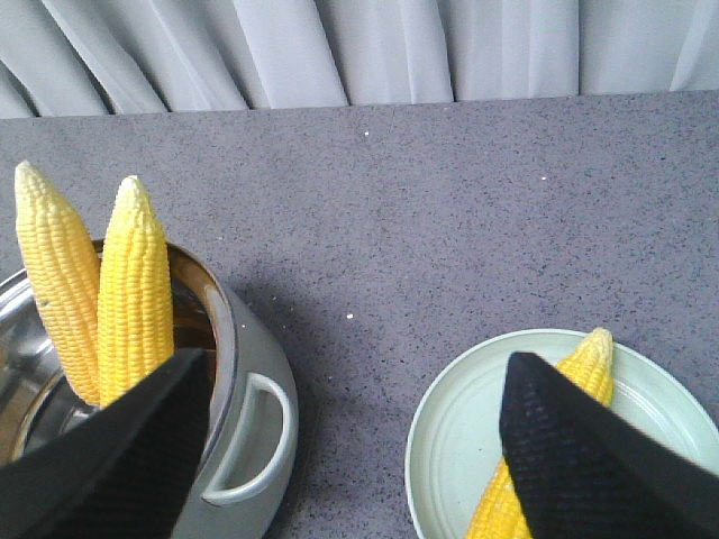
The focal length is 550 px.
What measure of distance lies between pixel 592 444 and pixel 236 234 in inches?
20.38

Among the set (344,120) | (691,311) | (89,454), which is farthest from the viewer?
(344,120)

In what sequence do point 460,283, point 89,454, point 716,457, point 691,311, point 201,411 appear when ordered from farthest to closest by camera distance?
point 460,283, point 691,311, point 716,457, point 201,411, point 89,454

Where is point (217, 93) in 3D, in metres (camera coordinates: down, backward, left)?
(-0.193, -0.682, 0.173)

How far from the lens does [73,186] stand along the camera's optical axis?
2.235ft

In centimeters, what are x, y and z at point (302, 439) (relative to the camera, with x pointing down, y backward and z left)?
(14.4, -42.9, 4.3)

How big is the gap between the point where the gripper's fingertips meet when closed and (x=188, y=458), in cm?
3.7

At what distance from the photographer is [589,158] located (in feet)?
1.72

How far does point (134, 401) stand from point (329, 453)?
0.35 metres

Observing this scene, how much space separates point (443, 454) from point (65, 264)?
0.28 metres

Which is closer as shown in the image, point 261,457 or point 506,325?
point 261,457

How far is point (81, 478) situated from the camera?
0.227 feet

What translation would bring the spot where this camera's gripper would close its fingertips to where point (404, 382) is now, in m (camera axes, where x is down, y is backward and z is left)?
(0.072, -0.315, -0.036)

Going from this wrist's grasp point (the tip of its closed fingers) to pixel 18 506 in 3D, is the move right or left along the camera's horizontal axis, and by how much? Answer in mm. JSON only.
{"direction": "left", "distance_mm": 38}

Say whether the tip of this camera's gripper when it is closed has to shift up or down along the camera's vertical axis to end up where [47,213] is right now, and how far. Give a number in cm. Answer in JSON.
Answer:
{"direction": "up", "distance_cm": 5.4}

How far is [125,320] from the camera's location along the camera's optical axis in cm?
35.2

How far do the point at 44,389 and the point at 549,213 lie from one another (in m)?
0.44

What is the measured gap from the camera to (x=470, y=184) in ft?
1.77

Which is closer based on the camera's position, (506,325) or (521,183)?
(506,325)

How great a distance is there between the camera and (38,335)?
414 millimetres

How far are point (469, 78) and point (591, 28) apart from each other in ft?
0.41

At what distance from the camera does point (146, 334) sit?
1.171 ft

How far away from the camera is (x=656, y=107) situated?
0.54 metres

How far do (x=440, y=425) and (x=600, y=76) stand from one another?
39.1cm

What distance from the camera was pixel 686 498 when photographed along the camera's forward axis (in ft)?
0.22

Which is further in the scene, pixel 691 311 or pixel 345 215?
pixel 345 215

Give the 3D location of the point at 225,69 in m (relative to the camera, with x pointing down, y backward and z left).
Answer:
(-0.212, -0.648, 0.155)
